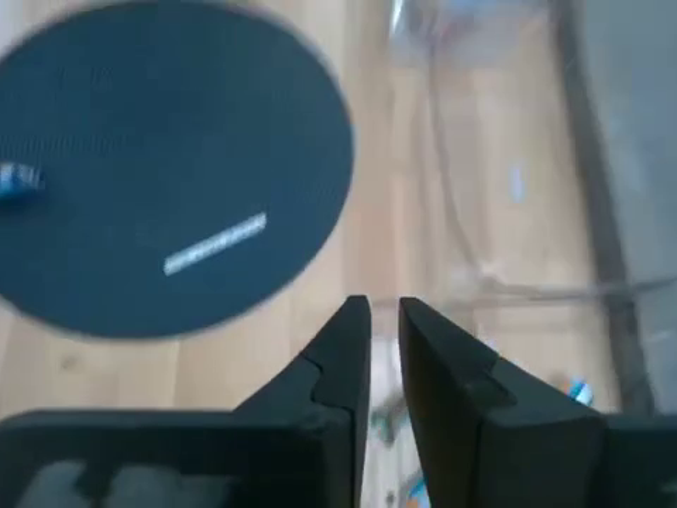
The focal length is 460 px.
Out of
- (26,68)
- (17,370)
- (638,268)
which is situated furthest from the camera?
(26,68)

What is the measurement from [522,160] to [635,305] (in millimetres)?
173

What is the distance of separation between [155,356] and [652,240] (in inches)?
17.85

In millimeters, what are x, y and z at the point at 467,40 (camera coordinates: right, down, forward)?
(145, -240, 508)

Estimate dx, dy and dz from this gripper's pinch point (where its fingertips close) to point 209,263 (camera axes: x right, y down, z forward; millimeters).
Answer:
(-126, -10, 298)

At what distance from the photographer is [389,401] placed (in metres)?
0.38

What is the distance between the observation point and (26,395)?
0.36m

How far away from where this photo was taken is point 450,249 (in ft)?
1.41

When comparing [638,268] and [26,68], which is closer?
[638,268]

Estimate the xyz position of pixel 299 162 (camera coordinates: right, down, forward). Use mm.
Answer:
(-38, -89, 445)

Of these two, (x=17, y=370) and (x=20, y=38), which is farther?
(x=20, y=38)

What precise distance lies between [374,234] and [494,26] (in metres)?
0.30

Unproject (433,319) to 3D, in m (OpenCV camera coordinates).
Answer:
(0.020, 0.014, 0.095)

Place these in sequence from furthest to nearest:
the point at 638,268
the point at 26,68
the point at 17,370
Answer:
the point at 26,68 > the point at 638,268 > the point at 17,370

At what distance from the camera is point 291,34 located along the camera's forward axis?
1.617 feet

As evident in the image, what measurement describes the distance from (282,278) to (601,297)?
297mm

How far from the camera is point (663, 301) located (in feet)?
1.31

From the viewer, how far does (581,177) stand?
459 millimetres

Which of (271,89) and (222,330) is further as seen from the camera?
(271,89)

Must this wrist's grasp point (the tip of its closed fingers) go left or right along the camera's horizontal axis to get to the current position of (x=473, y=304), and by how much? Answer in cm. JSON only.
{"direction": "right", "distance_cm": 11.3}

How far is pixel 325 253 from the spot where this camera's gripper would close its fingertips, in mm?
312

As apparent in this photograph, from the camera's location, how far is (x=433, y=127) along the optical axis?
1.540 ft

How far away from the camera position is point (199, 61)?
18.66 inches

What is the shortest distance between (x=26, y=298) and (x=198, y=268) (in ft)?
0.48

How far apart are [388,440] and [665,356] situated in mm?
248

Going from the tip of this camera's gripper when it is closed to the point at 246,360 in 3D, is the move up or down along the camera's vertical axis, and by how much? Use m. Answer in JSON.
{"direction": "down", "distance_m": 0.072}

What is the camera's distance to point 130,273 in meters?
0.40
